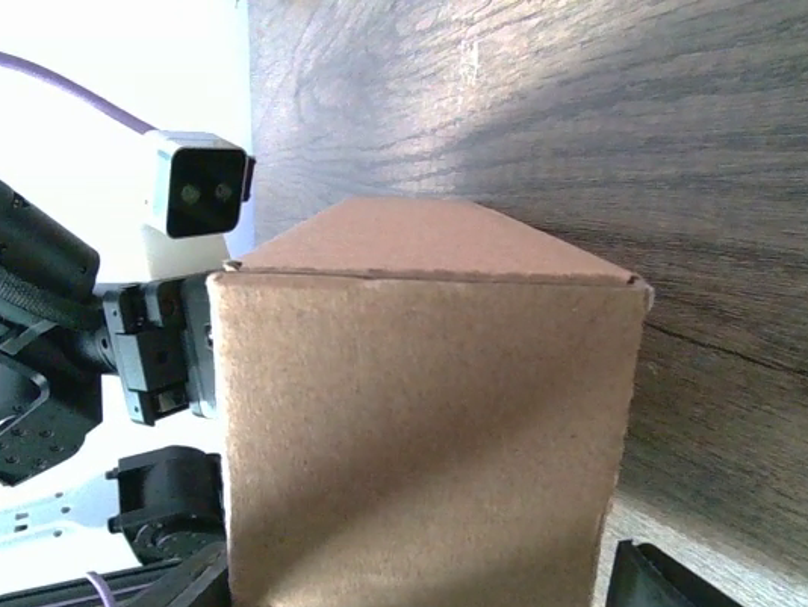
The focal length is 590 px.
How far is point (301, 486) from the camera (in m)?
0.08
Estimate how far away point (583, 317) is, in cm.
6.9
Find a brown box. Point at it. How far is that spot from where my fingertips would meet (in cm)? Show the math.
Where the fingertips would meet: at (432, 576), depth ≈ 9.5 cm
Brown box: at (427, 359), depth ≈ 7.0 cm
Ahead = object depth - fingertip depth = 7.0 - 9.5 = -2.5 cm
Right of the fingertips ≈ -0.1 cm
Down from the fingertips ≈ -3.5 cm
Total distance = sqrt(ahead^2 + right^2 + down^2) = sqrt((-2.5)^2 + (-0.1)^2 + (-3.5)^2) = 4.3 cm
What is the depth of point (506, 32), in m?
0.21
